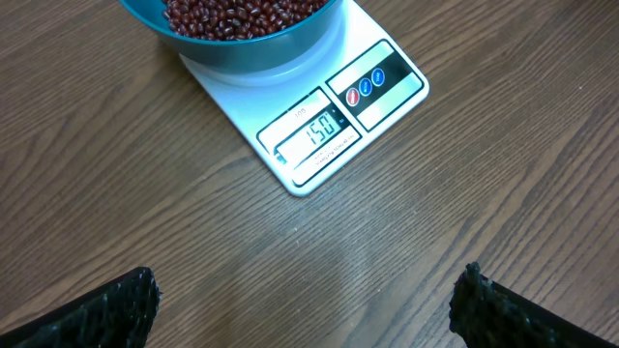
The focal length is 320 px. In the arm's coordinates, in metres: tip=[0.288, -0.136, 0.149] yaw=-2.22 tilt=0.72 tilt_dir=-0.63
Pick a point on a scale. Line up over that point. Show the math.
Scale: at (312, 107)
Going straight down, the gripper lands at: (310, 269)
Offset right in the picture ≈ 0.000 m
Offset up in the picture ≈ 0.127 m
Picture right, in the arm's axes = (cos(yaw), sin(yaw)) = (cos(-2.22), sin(-2.22)) = (-0.605, -0.797)
Picture up, in the arm's axes = (-sin(yaw), cos(yaw)) = (0.797, -0.605)
Move = offset right · picture right + offset up · picture up = 0.000 · (-0.605, -0.797) + 0.127 · (0.797, -0.605) = (0.101, -0.077) m
Target = tip + move = (0.288, -0.136) + (0.101, -0.077) = (0.389, -0.213) m
Length of the move = √(0.101² + (-0.077)²) = 0.127 m
Lined up already (within 0.02 m)? 0.127 ≥ 0.02, so no
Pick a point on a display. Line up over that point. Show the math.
Display: at (321, 129)
Going straight down, the gripper lands at: (310, 269)
Offset right in the picture ≈ 0.008 m
Offset up in the picture ≈ 0.110 m
Picture right, in the arm's axes = (cos(yaw), sin(yaw)) = (cos(-2.22), sin(-2.22)) = (-0.605, -0.797)
Picture up, in the arm's axes = (-sin(yaw), cos(yaw)) = (0.797, -0.605)
Move = offset right · picture right + offset up · picture up = 0.008 · (-0.605, -0.797) + 0.110 · (0.797, -0.605) = (0.083, -0.073) m
Target = tip + move = (0.288, -0.136) + (0.083, -0.073) = (0.371, -0.209) m
Length of the move = √(0.083² + (-0.073)²) = 0.111 m
Lined up already (within 0.02 m)? 0.111 ≥ 0.02, so no
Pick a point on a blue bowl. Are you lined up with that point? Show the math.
Blue bowl: at (248, 56)
Going straight down, the gripper lands at: (310, 269)
Offset right in the picture ≈ -0.040 m
Offset up in the picture ≈ 0.130 m
Picture right, in the arm's axes = (cos(yaw), sin(yaw)) = (cos(-2.22), sin(-2.22)) = (-0.605, -0.797)
Picture up, in the arm's axes = (-sin(yaw), cos(yaw)) = (0.797, -0.605)
Move = offset right · picture right + offset up · picture up = -0.040 · (-0.605, -0.797) + 0.130 · (0.797, -0.605) = (0.128, -0.047) m
Target = tip + move = (0.288, -0.136) + (0.128, -0.047) = (0.416, -0.183) m
Length of the move = √(0.128² + (-0.047)²) = 0.136 m
Lined up (within 0.02 m)? 0.136 ≥ 0.02, so no
